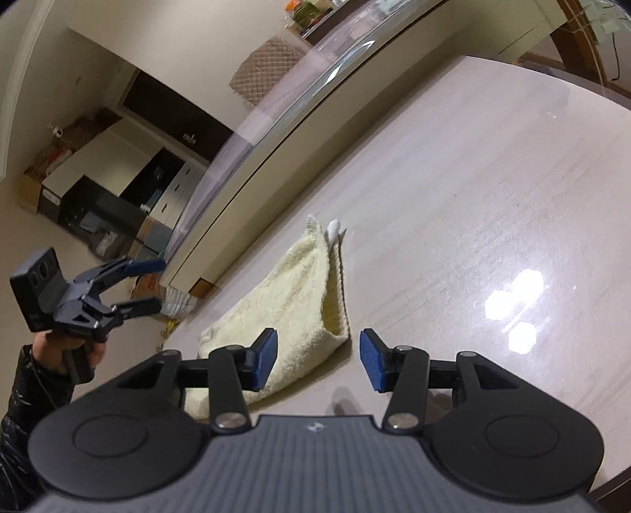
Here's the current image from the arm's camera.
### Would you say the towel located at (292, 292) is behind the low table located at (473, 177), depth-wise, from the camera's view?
yes

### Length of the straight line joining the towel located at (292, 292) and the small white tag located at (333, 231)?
7.5 centimetres

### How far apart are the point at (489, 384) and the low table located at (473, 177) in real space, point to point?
~18.1 centimetres

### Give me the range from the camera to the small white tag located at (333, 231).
I'd say 29.8 centimetres.

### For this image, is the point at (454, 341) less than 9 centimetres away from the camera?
no

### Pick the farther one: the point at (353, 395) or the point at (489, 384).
I think the point at (353, 395).

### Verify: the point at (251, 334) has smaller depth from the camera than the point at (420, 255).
no

